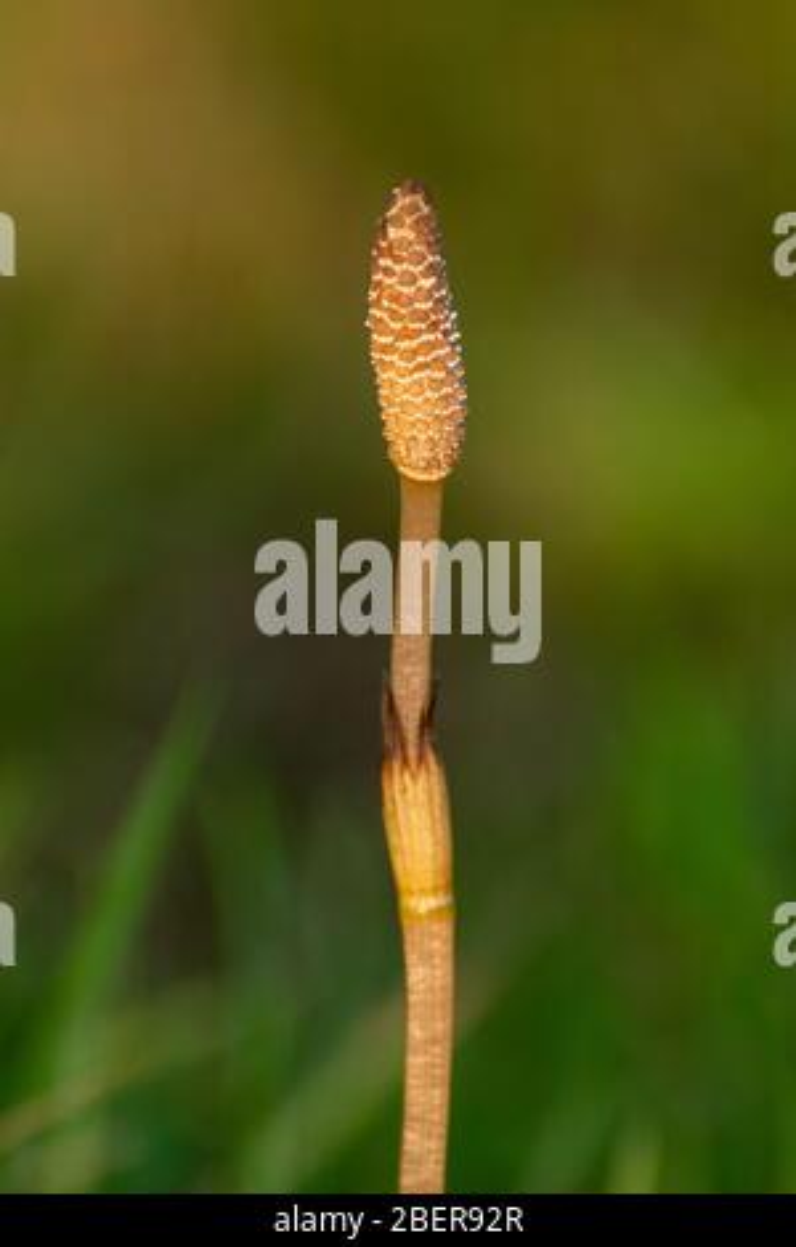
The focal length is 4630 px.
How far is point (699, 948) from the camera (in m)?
0.667
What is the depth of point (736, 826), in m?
0.657
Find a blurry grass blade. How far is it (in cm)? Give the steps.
Pixel: (128, 876)
Opposite edges: (46, 1073), (205, 693)
Span in the image = sqrt((205 - 46)^2 + (1073 - 693)^2) = 412 px
Real span: about 5.1 cm
Depth = focal length * real span / span in the image = 4630 * 5.1 / 412 = 57.3 cm
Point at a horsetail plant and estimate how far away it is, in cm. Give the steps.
Pixel: (409, 685)
Opposite edges: (409, 184), (425, 1187)
Span in the image = sqrt((425 - 409)^2 + (1187 - 184)^2) = 1003 px
Real span: about 9.4 cm
Depth = focal length * real span / span in the image = 4630 * 9.4 / 1003 = 43.4 cm
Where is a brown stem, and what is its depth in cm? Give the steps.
Pixel: (420, 866)
Opposite edges: (404, 478), (431, 1189)
Span in the image = sqrt((431 - 404)^2 + (1189 - 478)^2) = 712 px
Real span: about 6.7 cm
Depth = focal length * real span / span in the image = 4630 * 6.7 / 712 = 43.6 cm
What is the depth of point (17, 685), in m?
0.788
